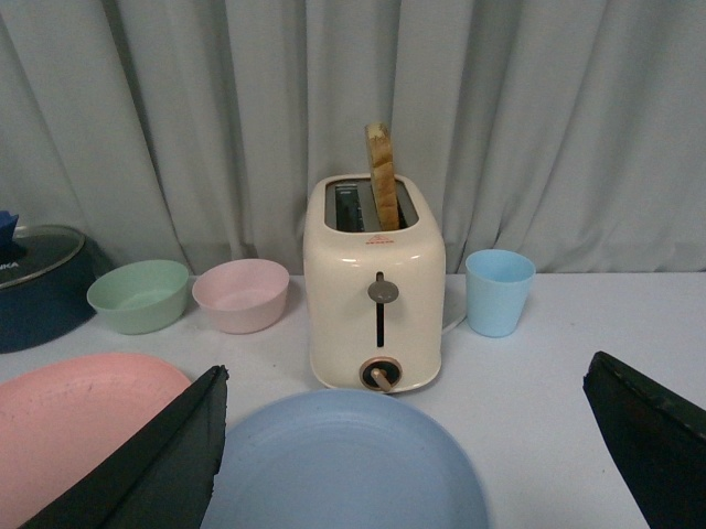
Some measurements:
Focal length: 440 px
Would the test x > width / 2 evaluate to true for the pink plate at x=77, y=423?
no
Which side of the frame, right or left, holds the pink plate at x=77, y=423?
left
